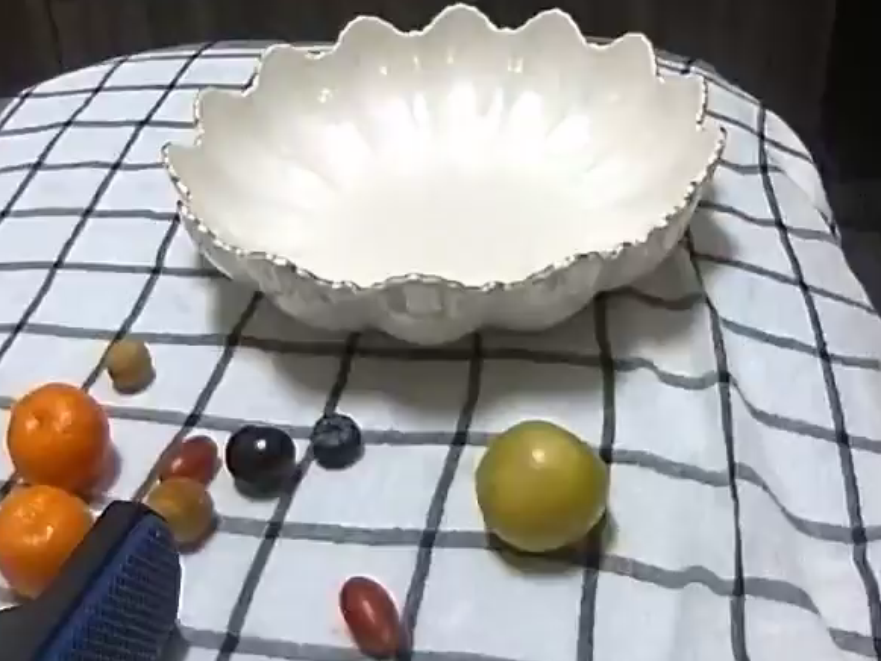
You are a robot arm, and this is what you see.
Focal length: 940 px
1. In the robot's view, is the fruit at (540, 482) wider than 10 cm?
No.
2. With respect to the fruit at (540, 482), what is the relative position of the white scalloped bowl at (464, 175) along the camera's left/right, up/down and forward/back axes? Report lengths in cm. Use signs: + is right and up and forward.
(-4.2, 12.2, 22.9)
